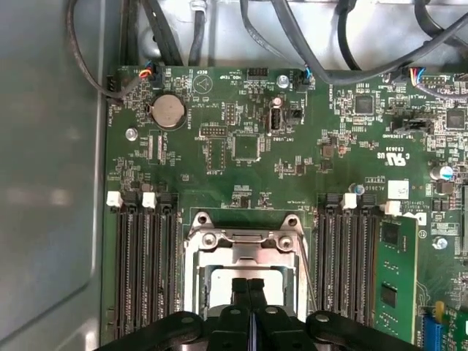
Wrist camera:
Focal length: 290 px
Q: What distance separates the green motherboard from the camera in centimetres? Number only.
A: 18.1
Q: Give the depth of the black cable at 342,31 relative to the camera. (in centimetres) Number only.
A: 18.8
